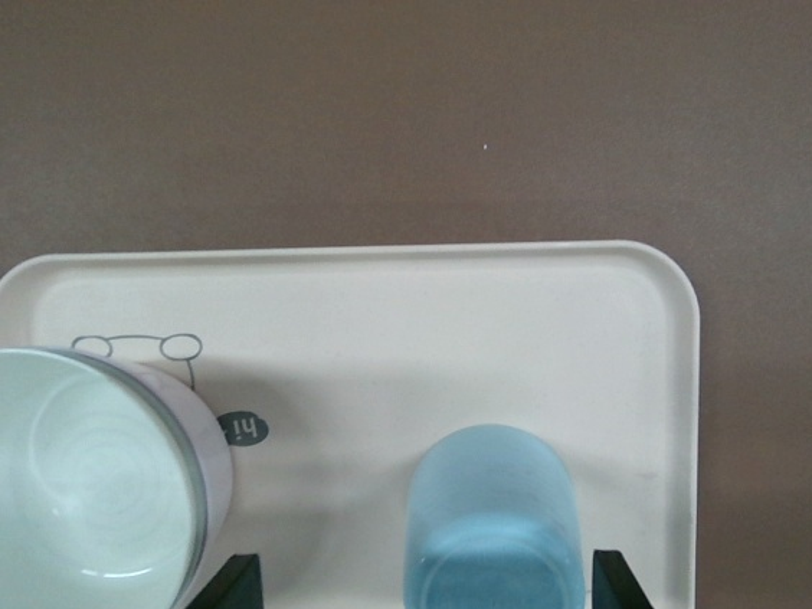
lateral and vertical TCP move to the white bowl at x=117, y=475 = 13.9 centimetres left and 0.3 centimetres up
finger alignment to the tray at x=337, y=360 = 4.6 centimetres left and 5.1 centimetres up
forward TCP travel left to the white bowl = 7.3 centimetres
the light blue cup horizontal offset from tool tip = 1.8 centimetres right
remaining TCP advance to the tray = 8.8 centimetres
